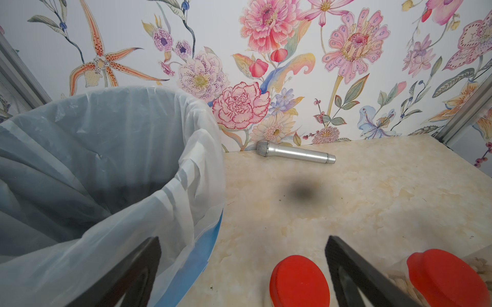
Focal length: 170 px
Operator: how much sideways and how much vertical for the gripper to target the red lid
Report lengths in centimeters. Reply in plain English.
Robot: 6.9 centimetres to the right and 14.5 centimetres down in the gripper's own frame.
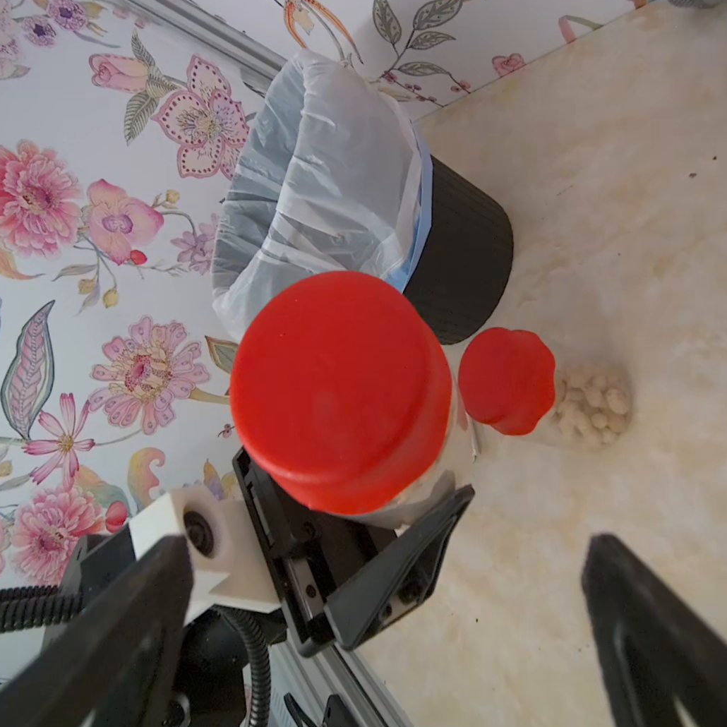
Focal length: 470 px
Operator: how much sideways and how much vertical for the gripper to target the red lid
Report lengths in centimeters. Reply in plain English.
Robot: 1.3 centimetres to the left and 0.7 centimetres up in the gripper's own frame.
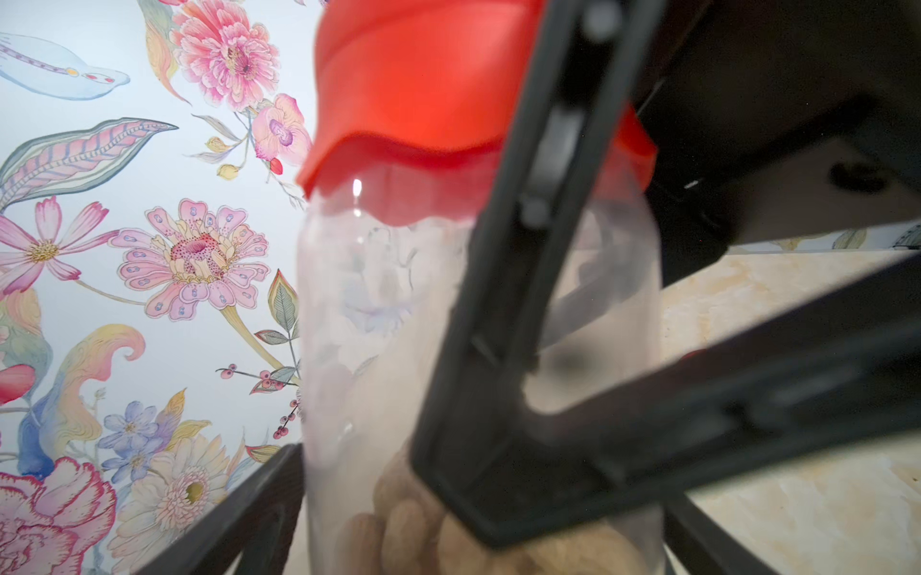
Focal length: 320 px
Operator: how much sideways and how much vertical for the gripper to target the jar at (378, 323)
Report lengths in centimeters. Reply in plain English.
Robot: 1.7 centimetres to the left and 4.9 centimetres up in the gripper's own frame.
